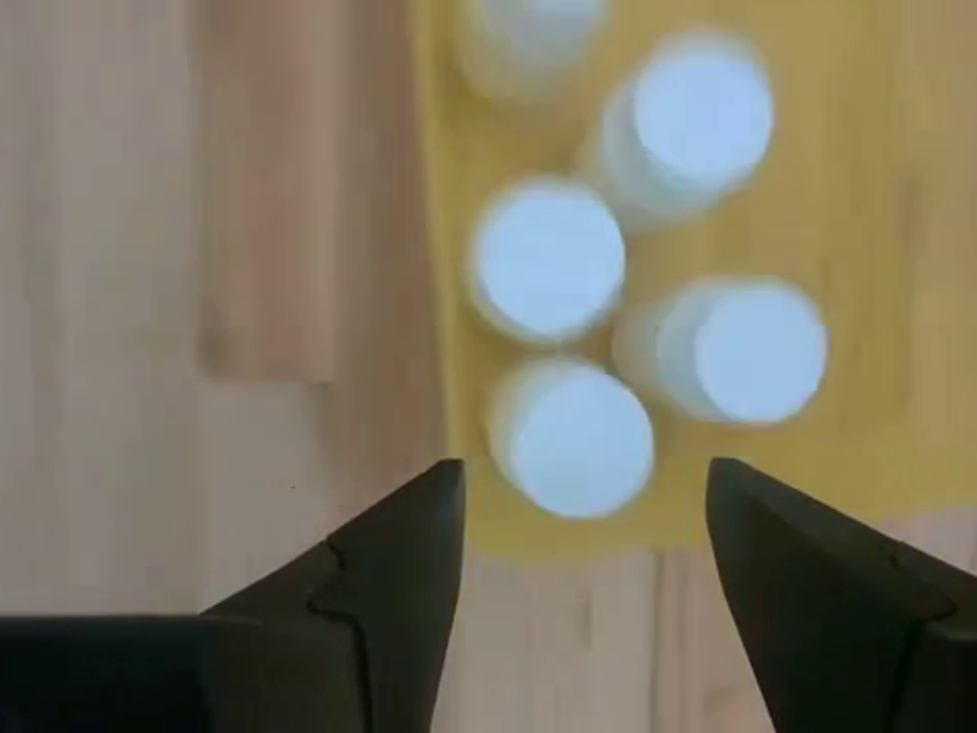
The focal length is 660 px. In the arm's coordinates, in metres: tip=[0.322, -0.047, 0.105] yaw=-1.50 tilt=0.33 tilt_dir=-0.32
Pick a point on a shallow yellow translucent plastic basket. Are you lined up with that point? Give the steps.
Shallow yellow translucent plastic basket: pixel (914, 206)
Spot straight below the gripper: (543, 436)
Gap right in the picture ≈ 0.156 m
Gap up in the picture ≈ 0.073 m
Picture right, in the arm's axes = (cos(yaw), sin(yaw)) = (cos(-1.50), sin(-1.50)) = (0.071, -0.997)
Picture up, in the arm's axes = (-sin(yaw), cos(yaw)) = (0.997, 0.071)
Move = gap right × picture right + gap up × picture up = 0.156 × (0.071, -0.997) + 0.073 × (0.997, 0.071) = (0.084, -0.150) m
Target = tip + move = (0.322, -0.047) + (0.084, -0.150) = (0.406, -0.197) m
Length of the move = √(0.084² + (-0.150)²) = 0.172 m
Lined up (within 0.02 m)? 0.172 ≥ 0.02, so no
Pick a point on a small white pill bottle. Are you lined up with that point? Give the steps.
Small white pill bottle: pixel (723, 347)
Spot straight below the gripper: (543, 436)
Gap right in the picture ≈ 0.048 m
Gap up in the picture ≈ 0.021 m
Picture right, in the arm's axes = (cos(yaw), sin(yaw)) = (cos(-1.50), sin(-1.50)) = (0.071, -0.997)
Picture up, in the arm's axes = (-sin(yaw), cos(yaw)) = (0.997, 0.071)
Move = gap right × picture right + gap up × picture up = 0.048 × (0.071, -0.997) + 0.021 × (0.997, 0.071) = (0.024, -0.046) m
Target = tip + move = (0.322, -0.047) + (0.024, -0.046) = (0.346, -0.093) m
Length of the move = √(0.024² + (-0.046)²) = 0.052 m
Lined up (within 0.02 m)? 0.052 ≥ 0.02, so no
